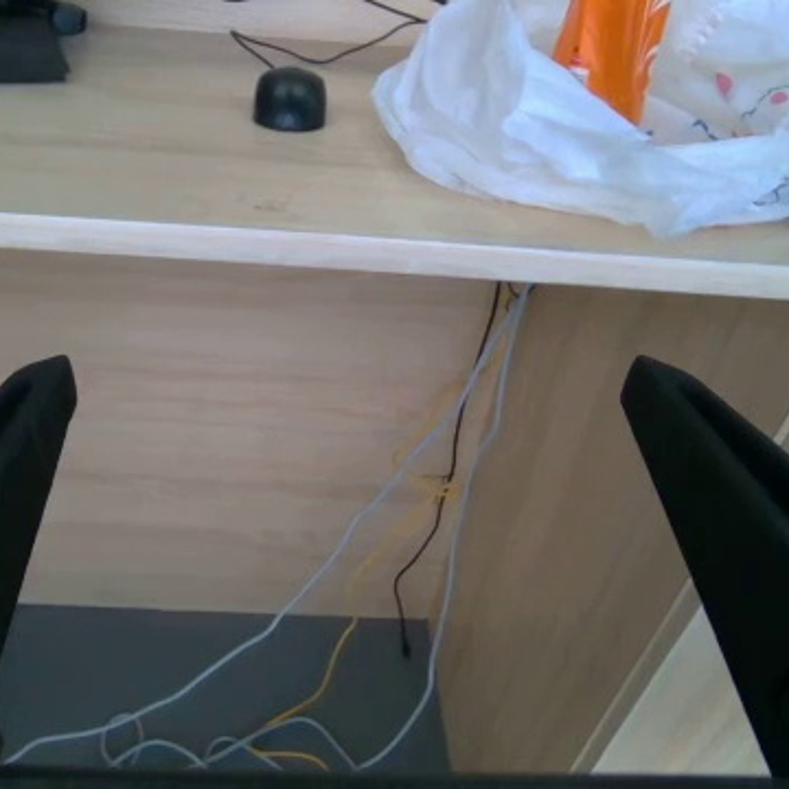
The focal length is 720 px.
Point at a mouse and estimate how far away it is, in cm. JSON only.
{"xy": [290, 97], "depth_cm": 48.7}
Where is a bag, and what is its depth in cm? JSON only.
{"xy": [509, 134], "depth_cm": 34.3}
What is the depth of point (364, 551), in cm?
115.9
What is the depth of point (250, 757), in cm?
110.5
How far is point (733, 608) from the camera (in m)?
0.099
